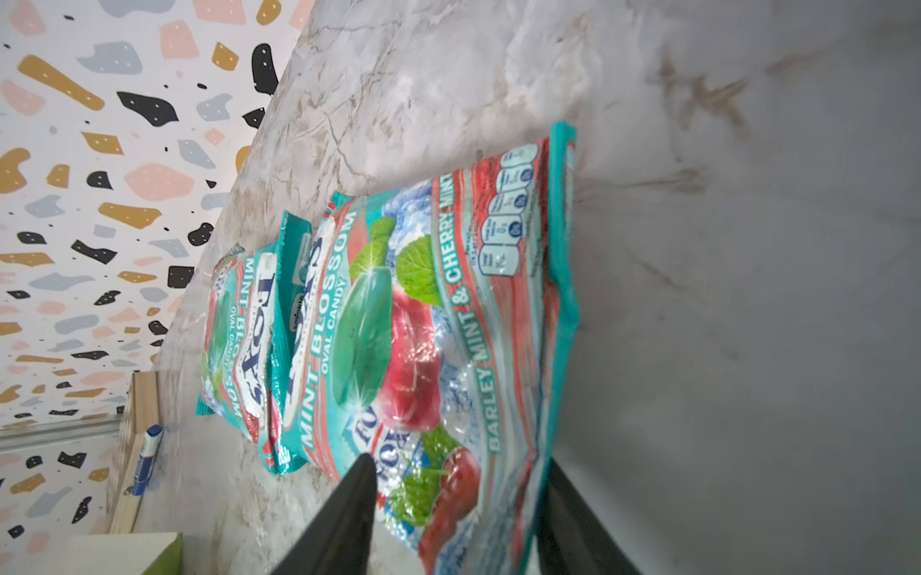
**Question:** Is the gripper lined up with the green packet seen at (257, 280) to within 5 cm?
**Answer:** No.

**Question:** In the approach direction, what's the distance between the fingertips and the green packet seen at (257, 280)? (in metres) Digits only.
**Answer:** 0.117

